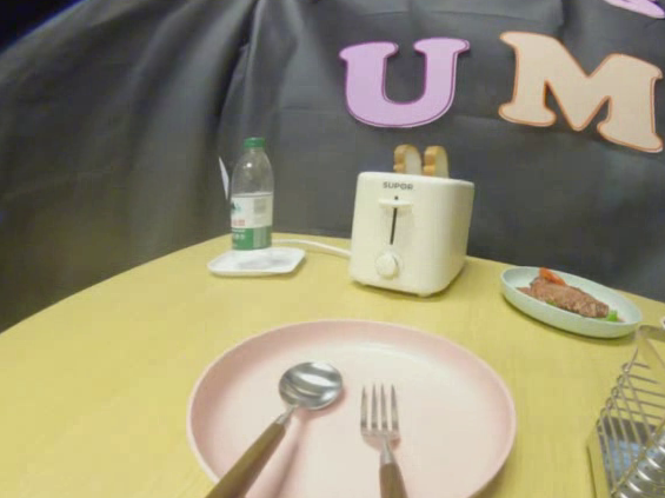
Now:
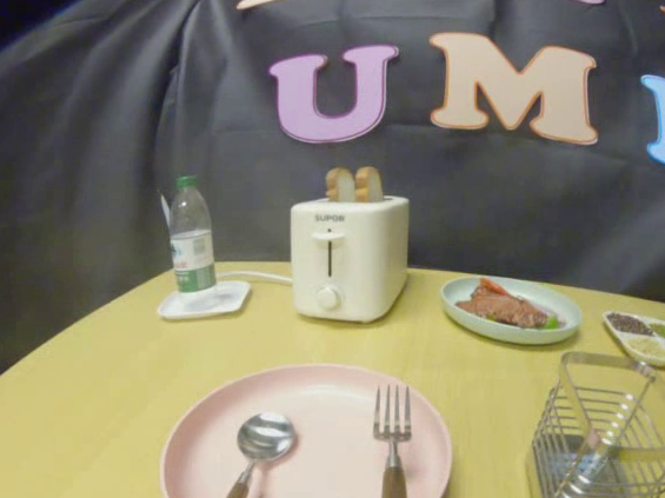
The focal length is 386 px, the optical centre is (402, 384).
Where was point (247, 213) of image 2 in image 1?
[307, 192]
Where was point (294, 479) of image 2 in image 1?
[335, 432]
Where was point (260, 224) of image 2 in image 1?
[319, 203]
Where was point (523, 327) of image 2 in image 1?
[584, 316]
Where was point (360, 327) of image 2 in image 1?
[417, 300]
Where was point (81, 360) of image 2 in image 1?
[121, 306]
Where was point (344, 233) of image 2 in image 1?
[411, 201]
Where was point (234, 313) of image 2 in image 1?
[287, 275]
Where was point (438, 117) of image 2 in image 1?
[506, 111]
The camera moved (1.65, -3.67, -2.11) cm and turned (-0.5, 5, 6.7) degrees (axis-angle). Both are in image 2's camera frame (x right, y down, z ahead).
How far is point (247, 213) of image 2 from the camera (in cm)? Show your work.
In image 1: (307, 192)
Lens distortion: too large to triangulate
Estimated depth ≈ 74.9 cm
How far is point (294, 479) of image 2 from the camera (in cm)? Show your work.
In image 1: (335, 432)
Lens distortion: too large to triangulate
Estimated depth ≈ 25.3 cm
